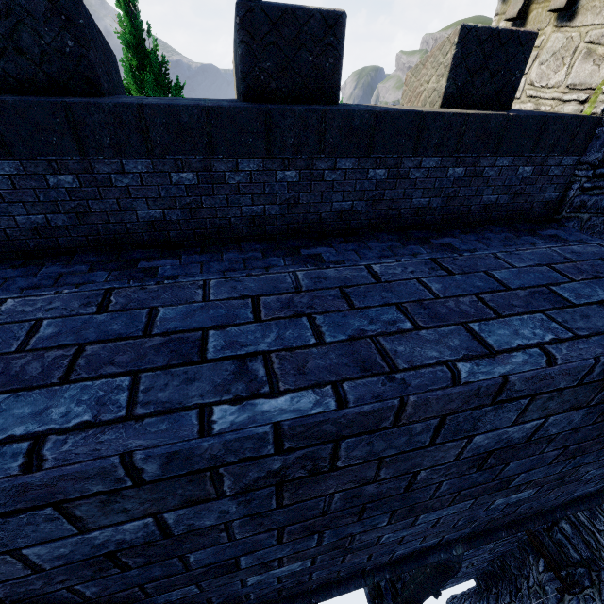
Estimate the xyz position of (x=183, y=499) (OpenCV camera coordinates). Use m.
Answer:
(-0.44, 0.73, 1.12)

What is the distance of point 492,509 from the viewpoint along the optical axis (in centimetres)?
242

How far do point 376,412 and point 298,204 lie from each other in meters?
3.71

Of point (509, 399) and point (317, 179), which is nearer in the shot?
point (509, 399)

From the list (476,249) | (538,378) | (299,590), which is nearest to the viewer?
(538,378)

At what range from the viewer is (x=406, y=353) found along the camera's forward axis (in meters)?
1.25

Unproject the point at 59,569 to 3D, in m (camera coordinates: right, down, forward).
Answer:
(-0.96, 1.06, 1.20)

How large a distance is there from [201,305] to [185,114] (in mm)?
2997

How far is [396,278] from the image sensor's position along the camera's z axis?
173 centimetres

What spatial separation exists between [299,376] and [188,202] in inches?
140

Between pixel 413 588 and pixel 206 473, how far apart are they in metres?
9.09

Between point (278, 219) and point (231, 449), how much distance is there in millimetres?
3775

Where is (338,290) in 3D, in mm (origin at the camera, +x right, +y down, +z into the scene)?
(194, -63, 1613)

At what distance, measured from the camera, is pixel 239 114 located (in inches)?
139

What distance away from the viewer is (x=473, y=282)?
5.68 feet

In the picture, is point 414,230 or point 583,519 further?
point 583,519

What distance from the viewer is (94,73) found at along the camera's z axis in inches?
137

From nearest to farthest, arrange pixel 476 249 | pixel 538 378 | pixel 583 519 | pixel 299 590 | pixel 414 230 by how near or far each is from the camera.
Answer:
pixel 538 378 < pixel 299 590 < pixel 476 249 < pixel 414 230 < pixel 583 519

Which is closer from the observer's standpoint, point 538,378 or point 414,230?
point 538,378

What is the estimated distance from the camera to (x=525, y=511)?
2.80m

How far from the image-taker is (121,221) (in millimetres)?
3879

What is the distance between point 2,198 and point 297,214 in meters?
3.49

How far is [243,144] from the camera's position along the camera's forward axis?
3.72 meters
